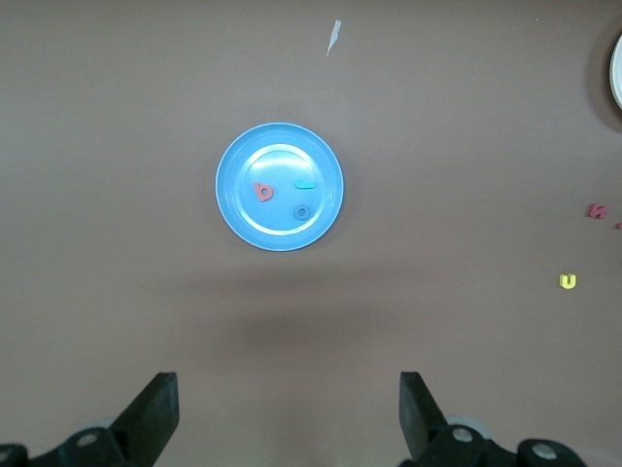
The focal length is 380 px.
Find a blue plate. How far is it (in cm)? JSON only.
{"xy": [279, 177], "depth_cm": 59.8}
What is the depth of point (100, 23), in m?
0.56
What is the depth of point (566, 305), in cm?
65.1
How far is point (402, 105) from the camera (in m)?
0.59
